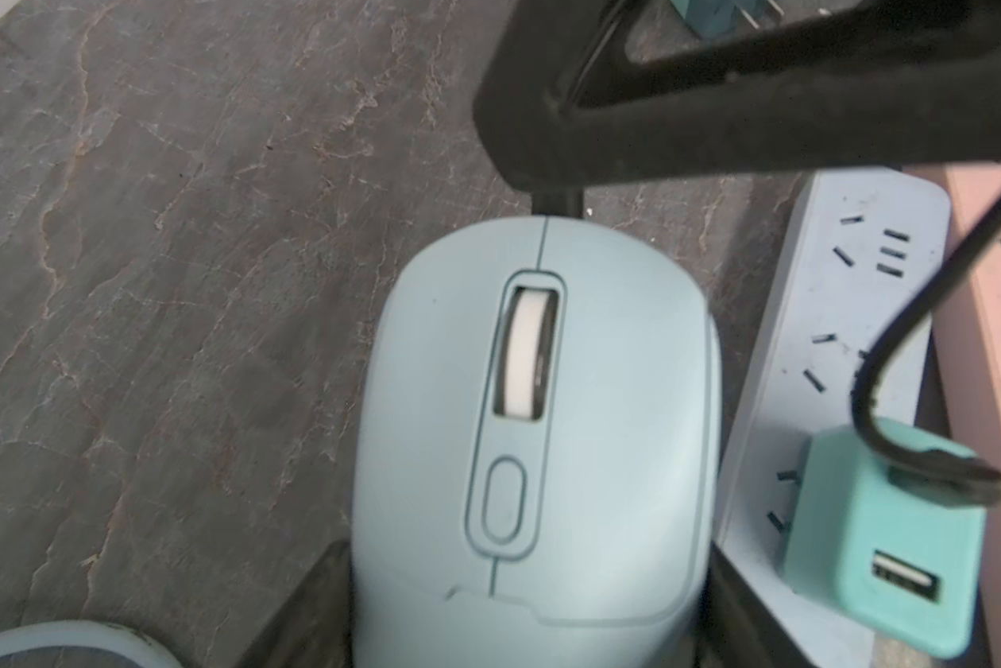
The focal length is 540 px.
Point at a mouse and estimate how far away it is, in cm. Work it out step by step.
Pixel: (539, 429)
Edges: (353, 474), (715, 474)
Size in pixels = 715 - 353 = 362 px
Actual size ≈ 5.4 cm
Depth = focal length · actual size / size in pixels = 540 · 5.4 / 362 = 8.1 cm
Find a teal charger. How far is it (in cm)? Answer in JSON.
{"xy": [883, 551], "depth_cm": 11.3}
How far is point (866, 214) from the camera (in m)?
0.18
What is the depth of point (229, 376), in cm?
21.9
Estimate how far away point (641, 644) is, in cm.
7.1
